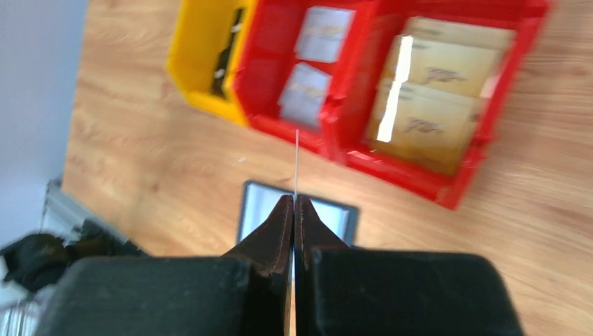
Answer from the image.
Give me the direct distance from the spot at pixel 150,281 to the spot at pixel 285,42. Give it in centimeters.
35.1 cm

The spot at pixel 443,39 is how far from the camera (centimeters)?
26.5 cm

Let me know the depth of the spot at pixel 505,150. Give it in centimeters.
25.9 cm

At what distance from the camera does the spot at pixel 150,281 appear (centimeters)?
3.2 cm

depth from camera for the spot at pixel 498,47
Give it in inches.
9.6 in

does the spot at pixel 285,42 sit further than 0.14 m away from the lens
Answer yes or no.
Yes

